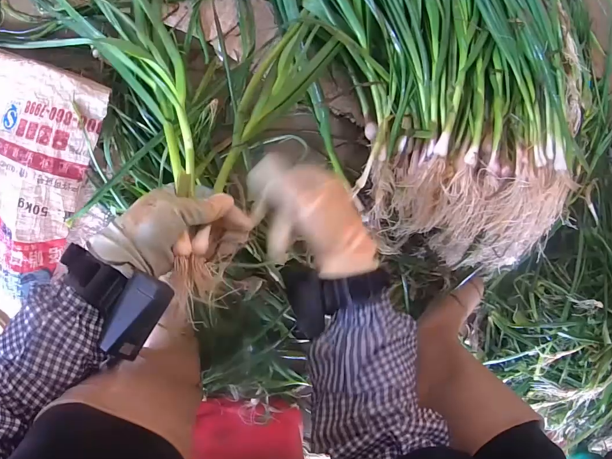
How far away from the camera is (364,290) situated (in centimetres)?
32.2

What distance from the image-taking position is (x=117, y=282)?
0.248 m

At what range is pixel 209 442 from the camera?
466mm

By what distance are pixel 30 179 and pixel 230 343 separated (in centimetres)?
34.6

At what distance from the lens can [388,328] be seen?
1.024 feet

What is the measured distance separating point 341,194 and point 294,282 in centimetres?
9.2

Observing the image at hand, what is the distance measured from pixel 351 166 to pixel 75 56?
1.373 ft

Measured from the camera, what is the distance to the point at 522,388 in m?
0.637

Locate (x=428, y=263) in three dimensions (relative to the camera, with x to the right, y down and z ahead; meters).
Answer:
(0.189, 0.049, 0.521)

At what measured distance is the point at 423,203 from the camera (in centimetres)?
44.8

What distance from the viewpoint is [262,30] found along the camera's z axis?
0.432 m

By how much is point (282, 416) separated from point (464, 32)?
0.618 m

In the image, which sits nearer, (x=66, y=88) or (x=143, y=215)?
(x=143, y=215)

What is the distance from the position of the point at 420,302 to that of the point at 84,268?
52.2cm

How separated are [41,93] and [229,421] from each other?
0.557 meters

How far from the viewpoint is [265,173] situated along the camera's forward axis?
1.044ft

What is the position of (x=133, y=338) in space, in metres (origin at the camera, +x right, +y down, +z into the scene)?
(-0.125, 0.081, 0.233)

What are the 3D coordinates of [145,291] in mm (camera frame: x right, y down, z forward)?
(-115, 45, 236)

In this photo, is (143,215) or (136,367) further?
(136,367)

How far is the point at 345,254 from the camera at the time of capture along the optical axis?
12.65 inches
